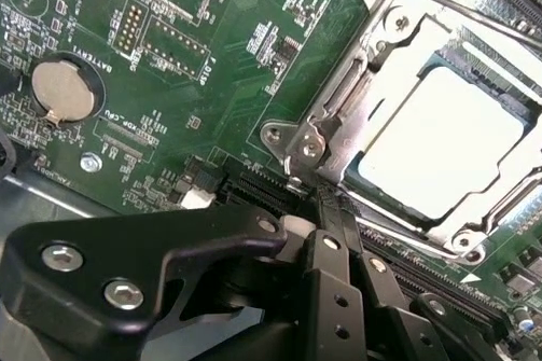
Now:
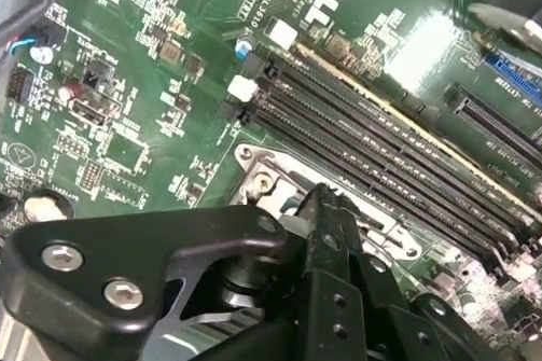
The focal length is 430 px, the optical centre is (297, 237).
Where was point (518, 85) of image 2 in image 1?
out of view
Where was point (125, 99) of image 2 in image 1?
out of view
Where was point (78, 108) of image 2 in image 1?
out of view
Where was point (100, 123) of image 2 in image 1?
out of view
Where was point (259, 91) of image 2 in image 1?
out of view
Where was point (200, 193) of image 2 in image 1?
[294, 54]
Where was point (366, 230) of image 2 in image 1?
[538, 109]
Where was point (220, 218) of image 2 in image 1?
on the gripper
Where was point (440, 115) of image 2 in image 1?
out of view
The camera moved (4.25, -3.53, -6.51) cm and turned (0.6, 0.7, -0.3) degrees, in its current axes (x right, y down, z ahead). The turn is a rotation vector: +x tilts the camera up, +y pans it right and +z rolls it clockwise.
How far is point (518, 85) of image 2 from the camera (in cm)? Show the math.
Match in image 1: out of view, so can't triangulate
Depth ≈ 15.7 cm
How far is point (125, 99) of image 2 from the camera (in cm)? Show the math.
Match in image 1: out of view, so can't triangulate
Depth ≈ 17.5 cm
